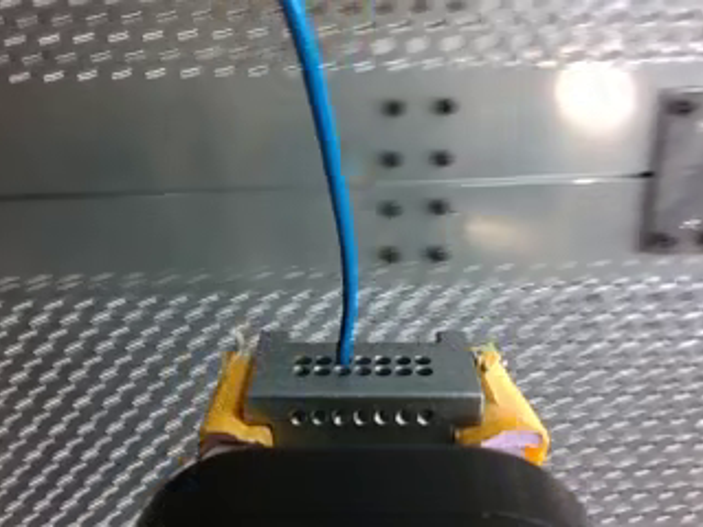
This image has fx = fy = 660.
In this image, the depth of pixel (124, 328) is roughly 17.2 in.
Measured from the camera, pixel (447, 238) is 16.5 in away.
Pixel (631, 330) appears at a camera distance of 17.3 in.
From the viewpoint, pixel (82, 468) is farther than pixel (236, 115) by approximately 2.7 in.
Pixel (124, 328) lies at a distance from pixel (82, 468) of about 4.5 in.
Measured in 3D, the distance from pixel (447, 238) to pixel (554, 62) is 4.7 in.
